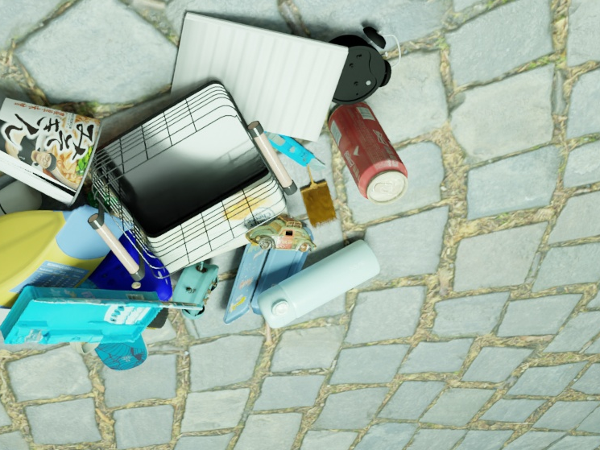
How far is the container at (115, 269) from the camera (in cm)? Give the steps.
Edges: (108, 253), (168, 300)
Actual span parallel to the image plane ≈ 11.8 cm
Span in pixels = √((168 − 108)² + (300 − 253)²) = 76 px
Focal length ≈ 740 px
Distance = focal length × actual span ÷ span in pixels = 740 × 11.8 ÷ 76 = 114.9 cm
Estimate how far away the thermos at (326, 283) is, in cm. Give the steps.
Edges: (262, 314), (374, 253)
Actual span parallel to the image plane ≈ 21.1 cm
Span in pixels = √((374 − 262)² + (314 − 253)²) = 128 px
Distance = focal length × actual span ÷ span in pixels = 740 × 21.1 ÷ 128 = 122.0 cm
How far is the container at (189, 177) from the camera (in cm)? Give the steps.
Edges: (105, 209), (245, 121)
Actual span parallel to the image plane ≈ 21.5 cm
Span in pixels = √((245 − 105)² + (209 − 121)²) = 165 px
Distance = focal length × actual span ÷ span in pixels = 740 × 21.5 ÷ 165 = 96.4 cm
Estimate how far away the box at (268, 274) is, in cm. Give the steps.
Edges: (253, 244), (228, 323)
Actual span parallel to the image plane ≈ 13.8 cm
Span in pixels = √((253 − 228)² + (323 − 244)²) = 83 px
Distance = focal length × actual span ÷ span in pixels = 740 × 13.8 ÷ 83 = 123.0 cm
